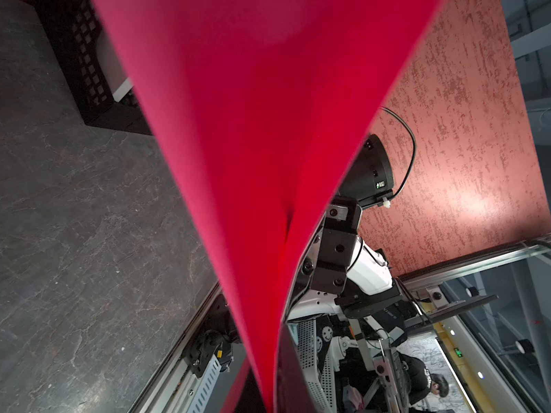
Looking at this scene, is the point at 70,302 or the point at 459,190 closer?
the point at 70,302

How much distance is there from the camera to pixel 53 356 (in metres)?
0.32

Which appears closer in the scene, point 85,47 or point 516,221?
point 85,47

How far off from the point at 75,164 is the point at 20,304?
9.43 inches

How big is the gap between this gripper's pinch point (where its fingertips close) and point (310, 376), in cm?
91.8

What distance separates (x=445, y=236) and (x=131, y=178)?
91.2 centimetres

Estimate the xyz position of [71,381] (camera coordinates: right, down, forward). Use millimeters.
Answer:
(-287, 230, 327)

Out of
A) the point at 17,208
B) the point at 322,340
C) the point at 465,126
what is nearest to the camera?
the point at 17,208

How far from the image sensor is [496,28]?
568 millimetres

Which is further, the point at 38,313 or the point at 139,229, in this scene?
the point at 139,229

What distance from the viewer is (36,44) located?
1.478ft

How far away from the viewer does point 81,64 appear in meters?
0.48

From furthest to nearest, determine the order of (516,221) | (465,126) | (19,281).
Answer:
1. (516,221)
2. (465,126)
3. (19,281)

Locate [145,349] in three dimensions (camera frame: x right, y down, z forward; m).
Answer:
(-0.243, 0.249, 0.434)

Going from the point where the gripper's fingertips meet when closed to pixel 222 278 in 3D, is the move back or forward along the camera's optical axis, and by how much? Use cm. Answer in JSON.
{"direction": "back", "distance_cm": 3.9}

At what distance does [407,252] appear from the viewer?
0.77m

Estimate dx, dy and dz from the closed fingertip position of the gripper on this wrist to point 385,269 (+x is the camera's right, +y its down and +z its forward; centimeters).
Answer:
(21.2, 6.4, 35.0)

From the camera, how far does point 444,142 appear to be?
2.178 ft

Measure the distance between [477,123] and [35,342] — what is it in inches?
39.78

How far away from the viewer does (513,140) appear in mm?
630

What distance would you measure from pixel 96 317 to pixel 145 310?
0.293 ft

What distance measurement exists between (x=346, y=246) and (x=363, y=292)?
32.1 centimetres

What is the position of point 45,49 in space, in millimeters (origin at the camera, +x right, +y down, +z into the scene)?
(-465, -298, 466)

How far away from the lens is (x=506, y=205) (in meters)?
0.68

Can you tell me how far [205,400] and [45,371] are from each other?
31.5 centimetres

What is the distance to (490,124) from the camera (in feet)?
2.07

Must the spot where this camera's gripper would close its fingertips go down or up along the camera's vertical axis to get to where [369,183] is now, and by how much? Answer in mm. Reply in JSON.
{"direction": "up", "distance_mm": 73}
